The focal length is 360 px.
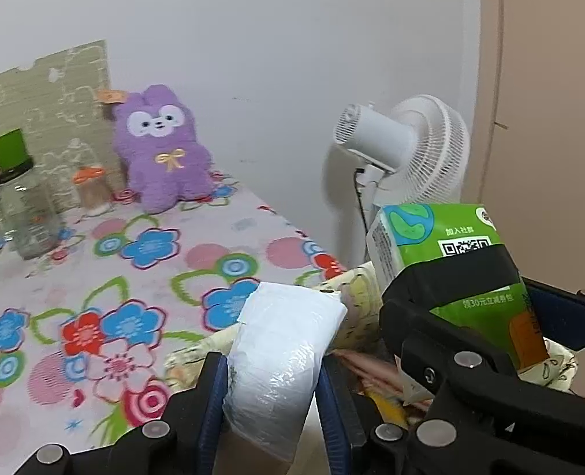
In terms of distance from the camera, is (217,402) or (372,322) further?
(372,322)

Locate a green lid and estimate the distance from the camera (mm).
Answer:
(8, 150), 363 mm

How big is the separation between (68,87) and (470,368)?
65.1 cm

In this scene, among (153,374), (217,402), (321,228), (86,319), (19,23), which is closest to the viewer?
(217,402)

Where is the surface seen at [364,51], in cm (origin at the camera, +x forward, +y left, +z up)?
(77.4, -18.1, 45.8)

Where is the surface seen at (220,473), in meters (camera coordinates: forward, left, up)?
(0.088, 0.021, -0.070)

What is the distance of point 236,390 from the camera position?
0.338 feet

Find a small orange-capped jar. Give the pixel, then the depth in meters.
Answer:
(91, 191), 0.506 meters

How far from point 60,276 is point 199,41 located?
0.471 meters

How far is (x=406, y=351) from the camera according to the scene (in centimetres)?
9.3

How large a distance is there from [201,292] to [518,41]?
109.6 centimetres

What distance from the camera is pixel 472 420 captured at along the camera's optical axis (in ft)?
0.197

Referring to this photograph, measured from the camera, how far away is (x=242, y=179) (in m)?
0.760

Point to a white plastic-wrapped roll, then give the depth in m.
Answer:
(280,365), 0.108 m

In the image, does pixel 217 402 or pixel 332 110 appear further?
pixel 332 110

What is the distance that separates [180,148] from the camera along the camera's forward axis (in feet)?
1.710

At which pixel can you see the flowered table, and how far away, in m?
(45, 329), 0.315 m

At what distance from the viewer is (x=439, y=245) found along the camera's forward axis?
12.4 cm

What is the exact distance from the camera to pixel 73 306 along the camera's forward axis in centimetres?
34.7

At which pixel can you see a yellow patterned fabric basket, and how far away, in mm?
(356, 289), 232 mm

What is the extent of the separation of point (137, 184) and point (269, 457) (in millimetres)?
502

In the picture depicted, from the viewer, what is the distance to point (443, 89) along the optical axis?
98.0 cm
